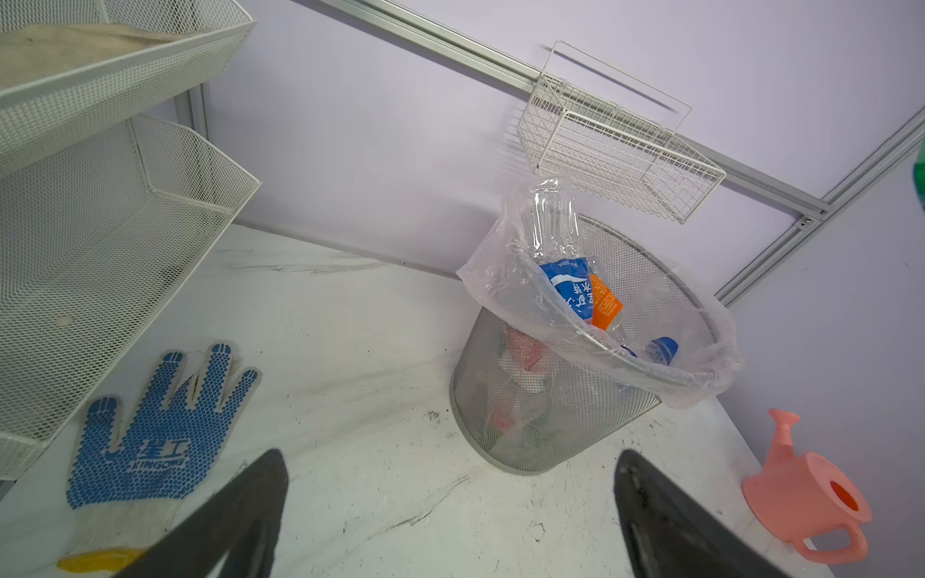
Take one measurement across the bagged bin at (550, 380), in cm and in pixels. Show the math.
Real span ~ 35.0 cm
Edge pixels: (503, 467), (644, 249)
Span in pixels = sqrt((644 - 503)**2 + (467 - 249)**2) = 260 px
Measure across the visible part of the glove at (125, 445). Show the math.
Real span ~ 13.7 cm
Edge pixels: (84, 422), (196, 485)
Span in pixels = sqrt((196 - 84)**2 + (485 - 422)**2) = 129 px
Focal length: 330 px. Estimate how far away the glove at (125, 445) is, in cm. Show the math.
Depth = focal length * real span / span in pixels = 330 * 13.7 / 129 = 35.0 cm
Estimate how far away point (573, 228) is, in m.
0.40
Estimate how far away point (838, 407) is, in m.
0.62
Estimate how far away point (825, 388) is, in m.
0.65
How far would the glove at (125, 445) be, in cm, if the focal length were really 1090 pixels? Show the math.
Depth = focal length * real span / span in pixels = 1090 * 13.7 / 129 = 115.8 cm
